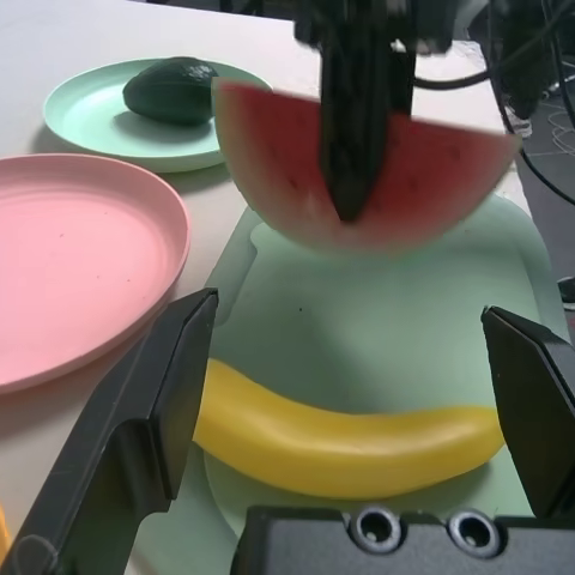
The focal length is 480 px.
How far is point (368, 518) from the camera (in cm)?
6.1
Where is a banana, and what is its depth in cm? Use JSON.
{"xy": [300, 448], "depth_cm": 17.3}
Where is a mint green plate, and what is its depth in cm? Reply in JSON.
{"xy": [86, 113], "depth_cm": 40.4}
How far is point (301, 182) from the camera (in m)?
0.203
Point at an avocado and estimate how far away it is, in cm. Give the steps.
Pixel: (169, 92)
Opposite edges: (164, 121), (174, 57)
Span in pixels = sqrt((174 - 164)**2 + (121 - 57)**2) = 65 px
True span ~ 5.0 cm
Distance = focal length * true span / span in pixels = 480 * 5.0 / 65 = 36.9 cm
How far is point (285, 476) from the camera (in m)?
0.174
